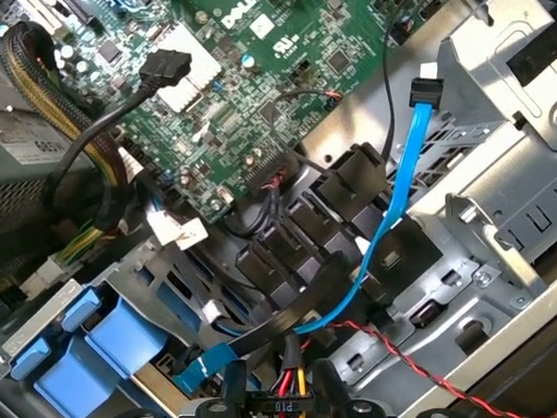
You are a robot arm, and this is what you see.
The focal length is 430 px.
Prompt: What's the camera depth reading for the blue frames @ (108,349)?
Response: 0.181 m

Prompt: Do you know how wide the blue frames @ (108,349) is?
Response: 0.035 m

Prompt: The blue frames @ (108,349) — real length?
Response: 0.054 m

